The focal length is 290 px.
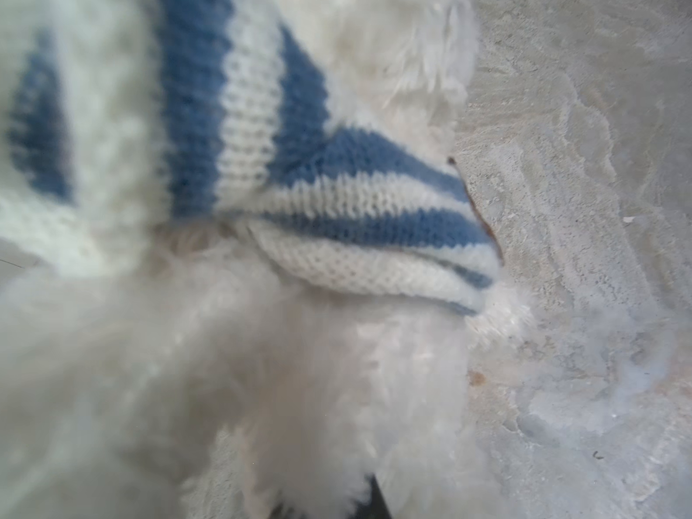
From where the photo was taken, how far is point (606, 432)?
20.4cm

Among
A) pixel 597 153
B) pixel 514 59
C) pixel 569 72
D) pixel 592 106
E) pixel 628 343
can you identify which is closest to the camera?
pixel 628 343

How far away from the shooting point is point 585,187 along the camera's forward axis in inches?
10.84

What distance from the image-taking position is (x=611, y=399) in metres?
0.211

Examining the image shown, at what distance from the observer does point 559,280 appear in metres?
0.251

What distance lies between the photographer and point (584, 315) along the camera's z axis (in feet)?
0.774

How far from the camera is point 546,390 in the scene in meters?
0.223

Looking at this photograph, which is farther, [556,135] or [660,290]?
[556,135]

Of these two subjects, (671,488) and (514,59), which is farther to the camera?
(514,59)

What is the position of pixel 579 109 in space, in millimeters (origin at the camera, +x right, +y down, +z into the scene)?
(225, -135, 308)

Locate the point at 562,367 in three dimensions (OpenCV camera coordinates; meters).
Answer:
(0.162, 0.076, 0.226)

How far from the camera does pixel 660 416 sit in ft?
0.655

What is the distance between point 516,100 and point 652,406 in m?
0.285

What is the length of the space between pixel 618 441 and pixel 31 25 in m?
0.312

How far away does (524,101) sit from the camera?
333mm

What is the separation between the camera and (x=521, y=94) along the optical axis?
1.106ft

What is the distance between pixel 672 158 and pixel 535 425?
0.234 meters

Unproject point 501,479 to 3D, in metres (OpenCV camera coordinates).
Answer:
(0.111, 0.148, 0.209)

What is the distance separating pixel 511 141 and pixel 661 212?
13.0 cm

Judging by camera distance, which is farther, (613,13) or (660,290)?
(613,13)

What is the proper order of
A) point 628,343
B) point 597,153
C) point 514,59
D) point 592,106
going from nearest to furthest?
1. point 628,343
2. point 597,153
3. point 592,106
4. point 514,59

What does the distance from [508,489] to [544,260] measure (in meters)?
0.169
